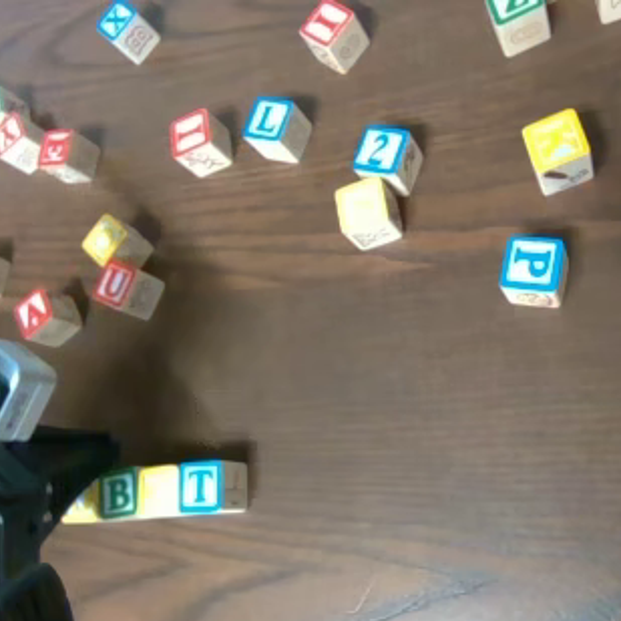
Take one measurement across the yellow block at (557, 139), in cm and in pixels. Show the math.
Actual span ≈ 2.9 cm
Endpoints: (529, 151), (581, 130)
Span in the image = √((581 - 529)² + (151 - 130)²) = 56 px
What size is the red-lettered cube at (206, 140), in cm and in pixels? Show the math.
Actual span ≈ 4.2 cm
Endpoints: (173, 157), (227, 130)
Span in the image = √((227 - 173)² + (157 - 130)²) = 60 px
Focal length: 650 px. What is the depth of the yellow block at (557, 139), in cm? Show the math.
Depth = focal length × actual span / span in the image = 650 × 2.9 / 56 = 33.7 cm
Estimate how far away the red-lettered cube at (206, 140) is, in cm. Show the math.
Depth = focal length × actual span / span in the image = 650 × 4.2 / 60 = 45.5 cm
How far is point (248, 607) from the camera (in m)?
0.391
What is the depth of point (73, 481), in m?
0.391
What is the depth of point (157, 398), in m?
0.448
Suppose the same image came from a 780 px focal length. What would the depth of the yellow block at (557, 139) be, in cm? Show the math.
Depth = focal length × actual span / span in the image = 780 × 2.9 / 56 = 40.4 cm
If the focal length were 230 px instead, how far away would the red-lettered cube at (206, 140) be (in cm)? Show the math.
Depth = focal length × actual span / span in the image = 230 × 4.2 / 60 = 16.1 cm
